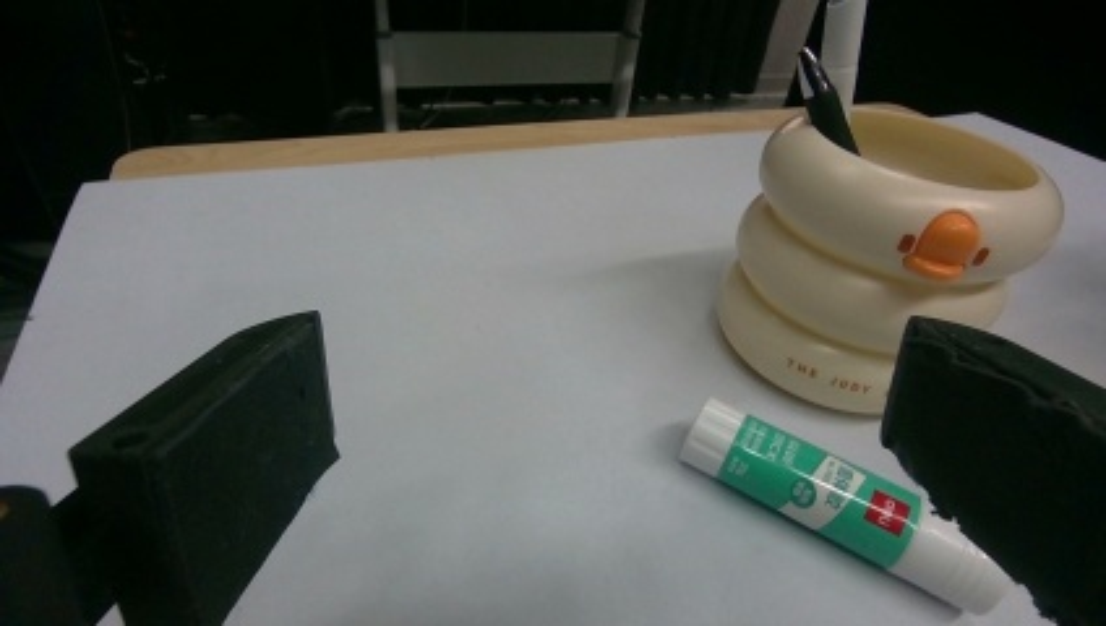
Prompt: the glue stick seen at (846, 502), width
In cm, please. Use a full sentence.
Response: Width-wise, the glue stick seen at (846, 502) comes in at 2.5 cm.

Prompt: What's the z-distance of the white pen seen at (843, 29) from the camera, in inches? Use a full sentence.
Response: The depth of the white pen seen at (843, 29) is 7.8 in.

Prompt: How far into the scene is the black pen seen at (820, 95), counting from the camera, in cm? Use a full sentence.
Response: The estimated depth of the black pen seen at (820, 95) from the camera is 20.4 cm.

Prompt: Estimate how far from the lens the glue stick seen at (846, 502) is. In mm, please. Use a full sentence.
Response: Seen from the camera, the glue stick seen at (846, 502) lies at a depth of 174 mm.

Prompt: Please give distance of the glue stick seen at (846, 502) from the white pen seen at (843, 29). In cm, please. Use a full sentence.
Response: Measured point to point, the glue stick seen at (846, 502) and the white pen seen at (843, 29) are 16.0 cm apart.

